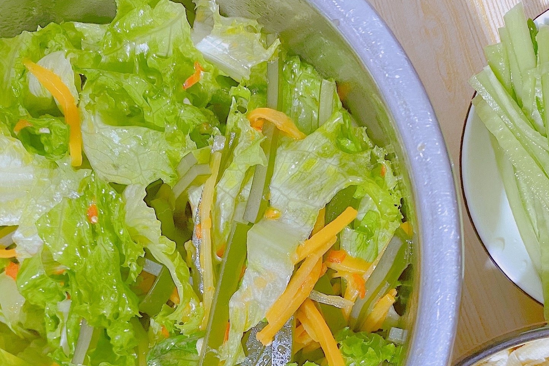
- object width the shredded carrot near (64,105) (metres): 0.006
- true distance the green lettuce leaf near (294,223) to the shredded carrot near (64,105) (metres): 0.110
